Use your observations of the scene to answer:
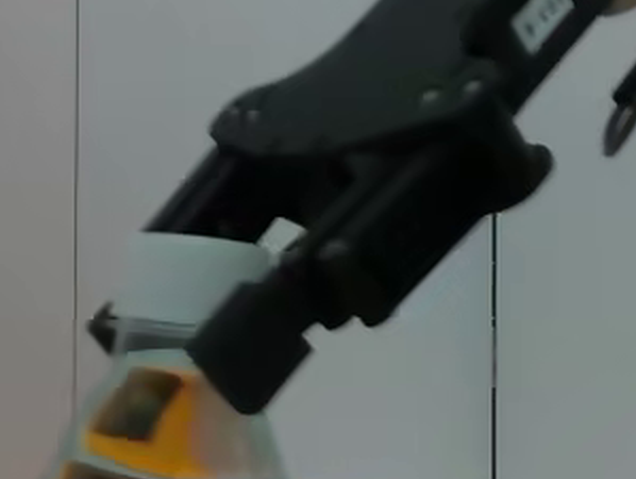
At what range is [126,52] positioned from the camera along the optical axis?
2.201ft

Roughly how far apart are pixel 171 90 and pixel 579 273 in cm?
35.0

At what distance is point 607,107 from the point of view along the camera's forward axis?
90.1cm

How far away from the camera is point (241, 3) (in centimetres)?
74.5

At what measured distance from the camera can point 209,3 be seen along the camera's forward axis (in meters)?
0.72

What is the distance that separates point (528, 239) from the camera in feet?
3.05

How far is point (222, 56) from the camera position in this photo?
73.0 centimetres

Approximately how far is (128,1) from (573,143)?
0.37 meters

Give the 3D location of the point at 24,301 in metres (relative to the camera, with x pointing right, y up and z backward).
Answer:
(-0.139, -0.029, -0.608)

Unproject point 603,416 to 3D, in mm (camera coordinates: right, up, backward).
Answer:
(194, -121, -895)

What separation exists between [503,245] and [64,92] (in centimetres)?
40.7

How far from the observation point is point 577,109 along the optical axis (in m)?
0.91

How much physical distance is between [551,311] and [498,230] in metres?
0.07

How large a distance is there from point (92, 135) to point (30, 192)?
52 mm

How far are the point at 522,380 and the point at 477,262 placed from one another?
8.9 centimetres

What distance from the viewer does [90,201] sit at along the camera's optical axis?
646mm

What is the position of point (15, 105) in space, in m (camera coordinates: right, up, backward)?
(-0.143, 0.064, -0.611)

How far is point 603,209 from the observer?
901 mm
